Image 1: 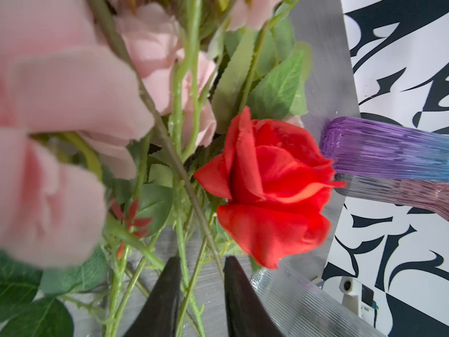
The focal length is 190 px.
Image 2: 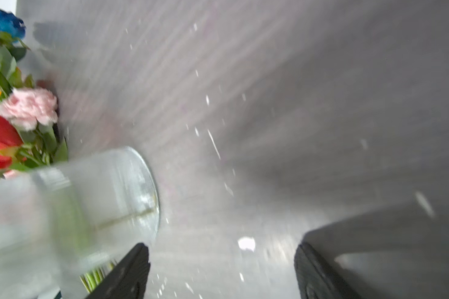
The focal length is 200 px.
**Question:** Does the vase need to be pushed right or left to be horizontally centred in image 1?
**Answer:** left

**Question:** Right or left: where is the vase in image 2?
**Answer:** left

